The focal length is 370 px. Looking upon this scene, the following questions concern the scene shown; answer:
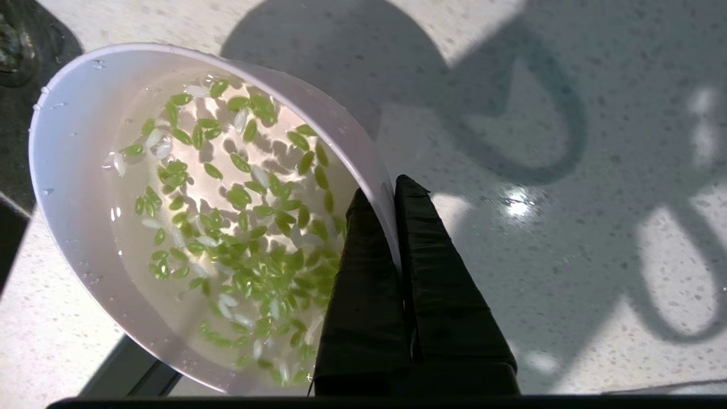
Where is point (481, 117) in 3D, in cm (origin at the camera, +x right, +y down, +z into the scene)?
(5.4, -4.1, 16.6)

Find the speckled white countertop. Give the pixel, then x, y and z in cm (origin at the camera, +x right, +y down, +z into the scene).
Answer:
(568, 171), at (9.5, -1.7, 16.9)

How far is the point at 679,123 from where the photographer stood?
0.152 meters

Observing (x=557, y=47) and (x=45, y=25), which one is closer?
(x=557, y=47)

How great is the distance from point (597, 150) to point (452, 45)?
3.19 inches

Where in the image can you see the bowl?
(80, 171)

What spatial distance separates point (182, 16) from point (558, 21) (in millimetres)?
167

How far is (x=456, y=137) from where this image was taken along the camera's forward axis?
6.79 inches

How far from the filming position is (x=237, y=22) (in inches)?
6.58

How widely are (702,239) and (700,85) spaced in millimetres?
74

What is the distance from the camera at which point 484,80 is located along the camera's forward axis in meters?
0.159

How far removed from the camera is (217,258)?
16.1 centimetres

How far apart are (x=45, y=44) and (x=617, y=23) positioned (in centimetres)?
27.2

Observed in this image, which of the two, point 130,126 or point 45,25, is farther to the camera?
point 45,25

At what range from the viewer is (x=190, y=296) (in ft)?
0.559

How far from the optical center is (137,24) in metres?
0.176

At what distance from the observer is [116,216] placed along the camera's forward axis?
0.532 ft

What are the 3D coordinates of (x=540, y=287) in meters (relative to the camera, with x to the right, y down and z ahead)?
(0.097, 0.044, 0.198)
